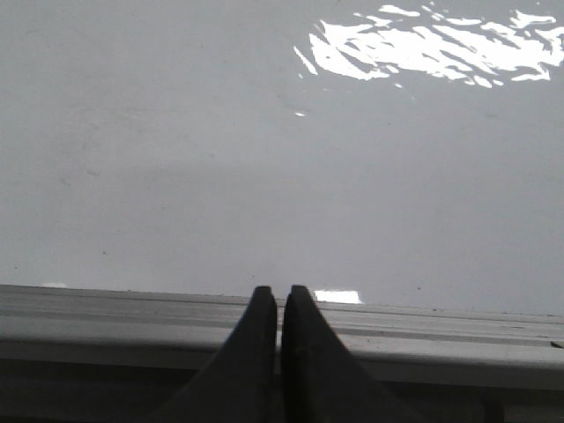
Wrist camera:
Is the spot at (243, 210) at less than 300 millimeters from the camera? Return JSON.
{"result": true}

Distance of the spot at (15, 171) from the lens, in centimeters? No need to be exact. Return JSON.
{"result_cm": 18}

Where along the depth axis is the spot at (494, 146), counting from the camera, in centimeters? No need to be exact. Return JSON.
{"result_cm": 18}

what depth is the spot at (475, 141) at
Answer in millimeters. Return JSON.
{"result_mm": 177}

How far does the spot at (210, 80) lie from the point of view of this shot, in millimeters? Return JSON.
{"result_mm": 183}

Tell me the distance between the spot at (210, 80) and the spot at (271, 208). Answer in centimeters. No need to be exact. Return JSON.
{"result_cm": 6}

